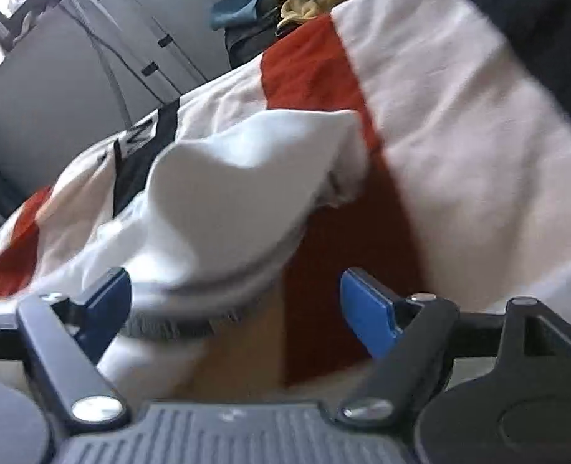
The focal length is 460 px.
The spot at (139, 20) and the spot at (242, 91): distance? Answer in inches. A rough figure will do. 46
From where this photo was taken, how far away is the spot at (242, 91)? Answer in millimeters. 445
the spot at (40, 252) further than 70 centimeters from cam no
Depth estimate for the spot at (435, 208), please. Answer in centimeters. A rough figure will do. 25
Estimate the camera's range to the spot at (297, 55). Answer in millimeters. 420
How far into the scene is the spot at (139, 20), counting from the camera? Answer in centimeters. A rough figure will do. 138
